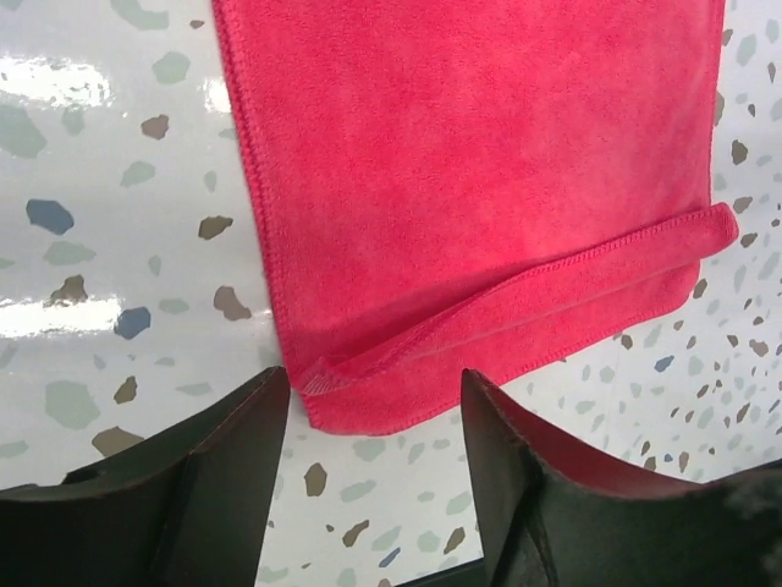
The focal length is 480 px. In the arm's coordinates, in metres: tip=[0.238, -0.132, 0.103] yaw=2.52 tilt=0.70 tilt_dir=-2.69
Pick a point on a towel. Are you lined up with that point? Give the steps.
Towel: at (466, 158)
Where the gripper would land if lowered vertically: (310, 307)
Error right in the picture ~ 0.081 m
Error up in the picture ~ 0.070 m
Picture right, in the arm's axes = (cos(yaw), sin(yaw)) = (cos(2.52), sin(2.52)) = (-0.813, 0.582)
Picture up, in the arm's axes = (-sin(yaw), cos(yaw)) = (-0.582, -0.813)
Move = error right * picture right + error up * picture up = 0.081 * (-0.813, 0.582) + 0.070 * (-0.582, -0.813) = (-0.107, -0.010) m
Goal = tip + move = (0.238, -0.132) + (-0.107, -0.010) = (0.131, -0.142) m
Distance to move = sqrt((-0.107)**2 + (-0.010)**2) = 0.107 m
Lined up (within 0.02 m)? 0.107 >= 0.02, so no
